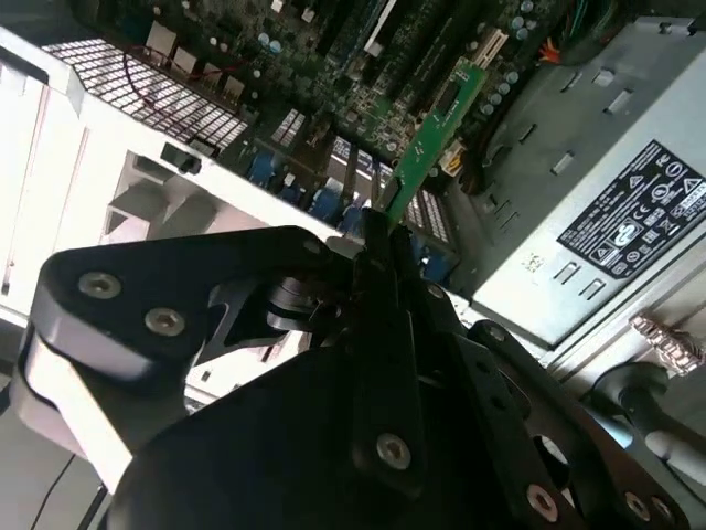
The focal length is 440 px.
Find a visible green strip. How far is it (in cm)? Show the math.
Location: (437, 131)
Opposite edges: (387, 214), (474, 66)
Size in pixels = √((474 − 387)² + (214 − 66)²) = 172 px
True size ≈ 6.0 cm
Depth = focal length × true size / size in pixels = 440 × 6.0 / 172 = 15.3 cm
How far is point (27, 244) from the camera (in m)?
0.447
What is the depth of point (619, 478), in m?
0.086
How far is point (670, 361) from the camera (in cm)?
44.9
